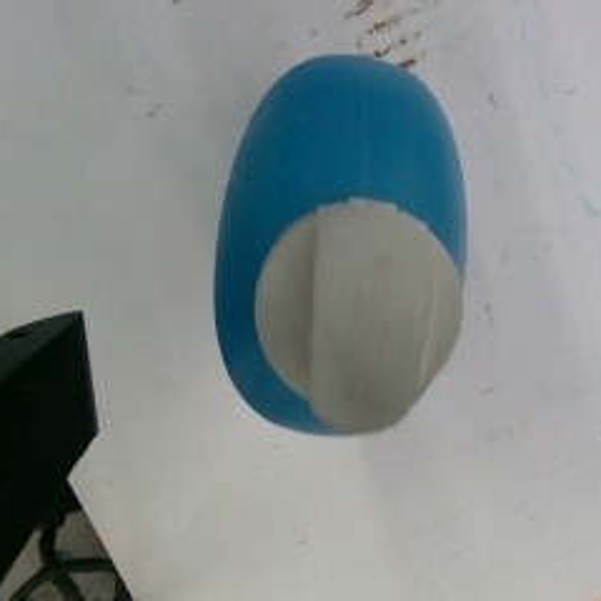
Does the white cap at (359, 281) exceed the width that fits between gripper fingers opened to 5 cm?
no
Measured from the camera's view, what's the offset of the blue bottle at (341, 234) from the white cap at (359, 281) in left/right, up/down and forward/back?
left 0.2 cm / up 0.7 cm / forward 0.2 cm
